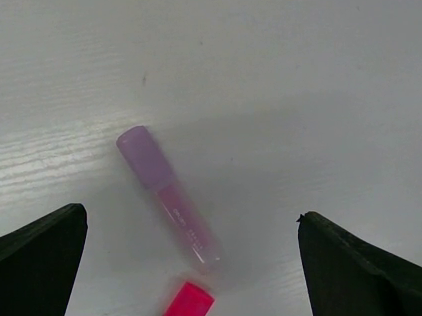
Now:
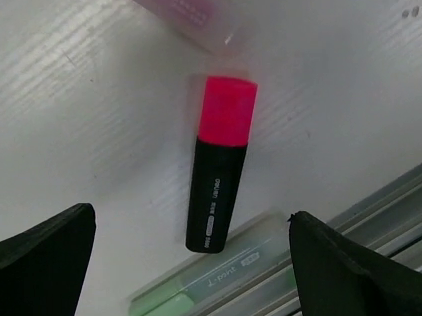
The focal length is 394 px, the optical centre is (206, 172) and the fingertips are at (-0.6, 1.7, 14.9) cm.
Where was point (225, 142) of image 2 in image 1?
out of view
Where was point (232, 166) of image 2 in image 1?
out of view
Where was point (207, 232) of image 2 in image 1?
out of view
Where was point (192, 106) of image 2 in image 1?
[163, 298]
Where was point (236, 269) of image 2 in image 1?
out of view
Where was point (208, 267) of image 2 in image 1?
out of view
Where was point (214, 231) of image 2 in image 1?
out of view
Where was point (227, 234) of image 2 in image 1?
out of view
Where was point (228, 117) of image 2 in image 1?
[187, 313]
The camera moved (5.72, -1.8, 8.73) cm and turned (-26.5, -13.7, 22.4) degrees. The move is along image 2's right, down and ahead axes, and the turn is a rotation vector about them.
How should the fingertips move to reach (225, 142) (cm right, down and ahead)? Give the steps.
Same point in image 1: out of view, so can't triangulate
Depth by eye ≈ 20.2 cm
Right of the camera = (x − centre x) × depth / focal length = (225 − 206) × 20.2 / 394 = 1.0 cm
Down from the camera = (y − centre y) × depth / focal length = (142 − 172) × 20.2 / 394 = -1.5 cm
From the fingertips = (right, down, depth) − fingertips = (1.0, -1.5, 20.2) − (-0.6, 1.7, 14.9) = (1.6, -3.2, 5.3) cm
Would the fingertips close on that exact spot? no
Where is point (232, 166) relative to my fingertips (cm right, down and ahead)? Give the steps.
Same point in image 1: out of view, so can't triangulate
Depth by eye ≈ 21.0 cm
Right of the camera = (x − centre x) × depth / focal length = (232 − 206) × 21.0 / 394 = 1.4 cm
Down from the camera = (y − centre y) × depth / focal length = (166 − 172) × 21.0 / 394 = -0.3 cm
From the fingertips = (right, down, depth) − fingertips = (1.4, -0.3, 21.0) − (-0.6, 1.7, 14.9) = (2.0, -2.0, 6.1) cm
Would the fingertips close on that exact spot? no
